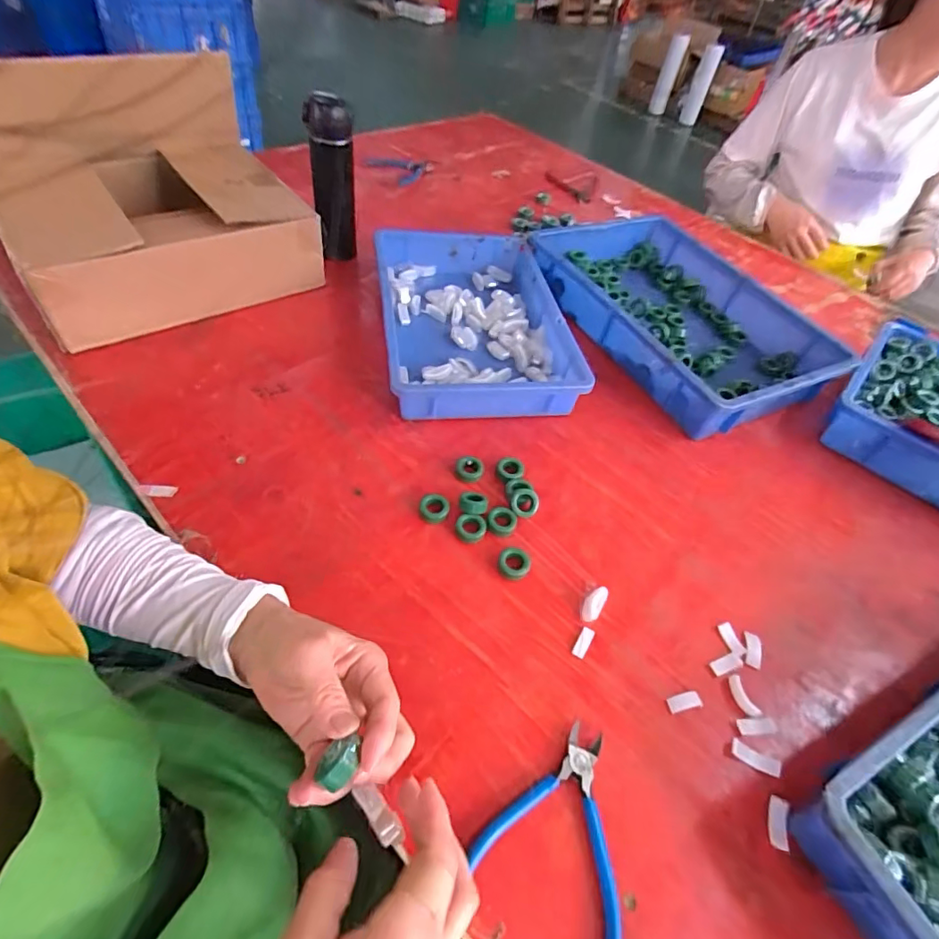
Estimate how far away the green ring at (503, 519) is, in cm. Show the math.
Edges: (486, 519), (517, 519)
Actual span ≈ 3.3 cm
Span in pixels = 517 − 486 = 31 px
Focal length ≈ 510 px
Depth = focal length × actual span / span in pixels = 510 × 3.3 / 31 = 54.3 cm
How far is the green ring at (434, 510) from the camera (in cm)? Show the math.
Edges: (418, 508), (450, 508)
Actual span ≈ 3.3 cm
Span in pixels = 450 − 418 = 32 px
Depth = focal length × actual span / span in pixels = 510 × 3.3 / 32 = 52.6 cm
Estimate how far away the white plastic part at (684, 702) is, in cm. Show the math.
Edges: (667, 707), (700, 697)
Actual span ≈ 3.0 cm
Span in pixels = √((700 − 667)² + (707 − 697)²) = 34 px
Depth = focal length × actual span / span in pixels = 510 × 3.0 / 34 = 45.0 cm
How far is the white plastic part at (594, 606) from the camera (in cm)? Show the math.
Edges: (603, 585), (585, 623)
Actual span ≈ 4.0 cm
Span in pixels = √((603 − 585)² + (623 − 585)²) = 42 px
Depth = focal length × actual span / span in pixels = 510 × 4.0 / 42 = 48.6 cm
